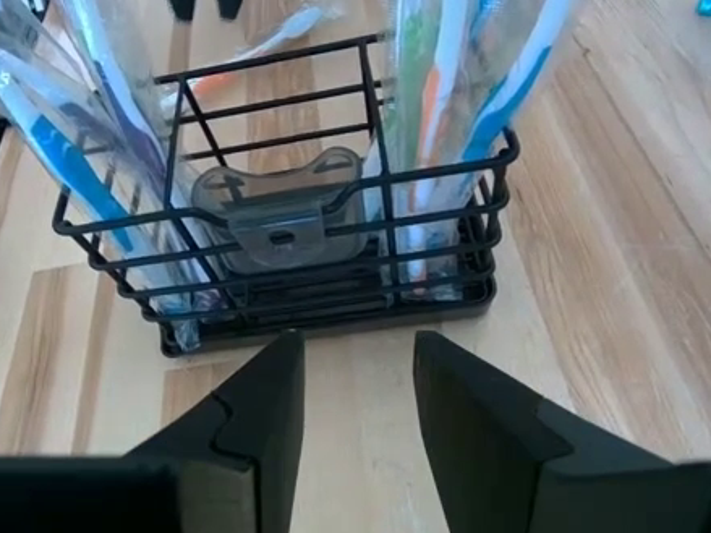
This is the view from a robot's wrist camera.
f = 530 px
How far apart are the surface at [285, 318] and the surface at [577, 284] in real space, point to point (cm)? 13.3
The surface at [285, 318] — depth (cm)? 23.9
how far away is the surface at [596, 214] from the camera in this shot
Report lengths in cm. 26.5
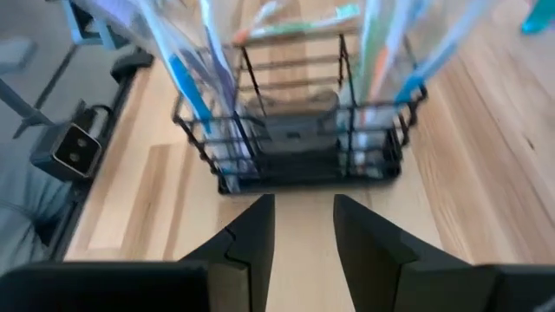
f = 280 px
How far apart are the surface at [401, 101] and the surface at [509, 228] in real space, point to point (cm)? 13.6
The surface at [58, 240] — depth (cm)? 26.0
how far away is the surface at [152, 188] from the camera in this shot
Report lengths in cm. 27.5
